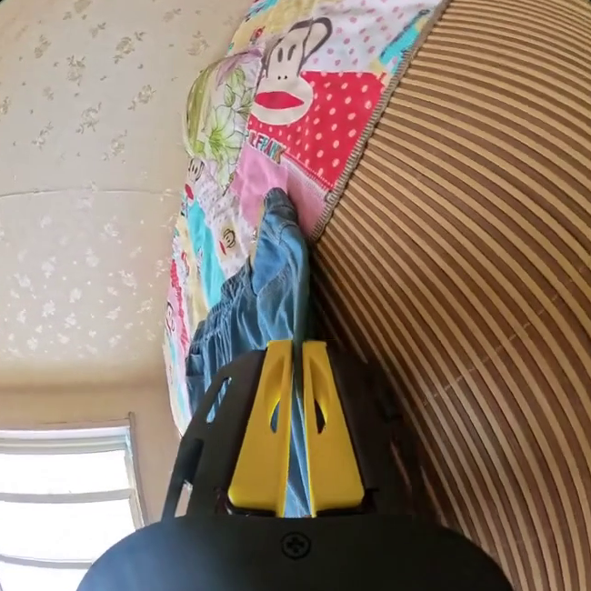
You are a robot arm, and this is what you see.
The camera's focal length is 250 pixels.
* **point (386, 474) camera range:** 5 centimeters
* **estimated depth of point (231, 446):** 6 centimeters
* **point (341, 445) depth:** 6 centimeters
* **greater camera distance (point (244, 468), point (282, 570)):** point (244, 468)
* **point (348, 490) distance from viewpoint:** 5 centimeters
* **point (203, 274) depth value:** 52 centimeters
